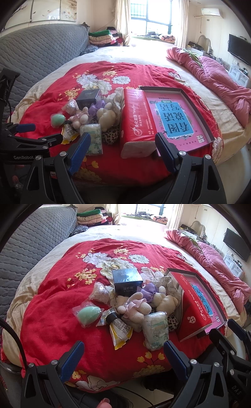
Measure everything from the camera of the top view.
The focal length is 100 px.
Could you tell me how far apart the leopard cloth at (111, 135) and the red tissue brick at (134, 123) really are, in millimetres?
Around 77 mm, point to point.
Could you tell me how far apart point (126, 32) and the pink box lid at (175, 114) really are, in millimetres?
Around 2672 mm, point to point.
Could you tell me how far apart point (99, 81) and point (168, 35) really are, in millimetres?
Around 3108 mm, point to point.
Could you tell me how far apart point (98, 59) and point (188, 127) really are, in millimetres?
Around 952 mm, point to point.
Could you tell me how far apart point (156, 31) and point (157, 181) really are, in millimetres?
Around 4026 mm, point to point.
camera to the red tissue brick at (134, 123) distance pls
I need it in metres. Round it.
It's 0.20 m away.
